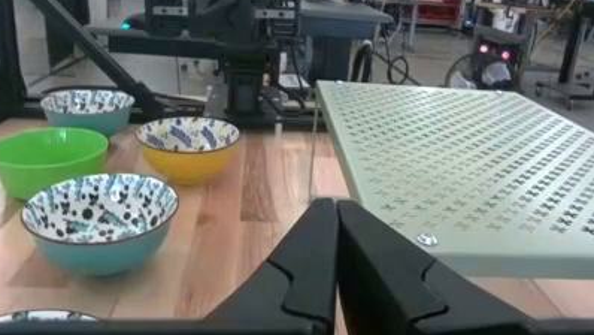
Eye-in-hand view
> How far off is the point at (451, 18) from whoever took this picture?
I'd say 417.5 cm.
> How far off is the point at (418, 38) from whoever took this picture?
I'd say 423.3 cm.
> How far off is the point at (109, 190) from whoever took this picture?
I'd say 43.6 cm.
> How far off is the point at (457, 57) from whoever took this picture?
I'd say 398.7 cm.
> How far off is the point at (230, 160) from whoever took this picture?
I'd say 63.8 cm.
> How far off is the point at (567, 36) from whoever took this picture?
I'd say 417.2 cm.
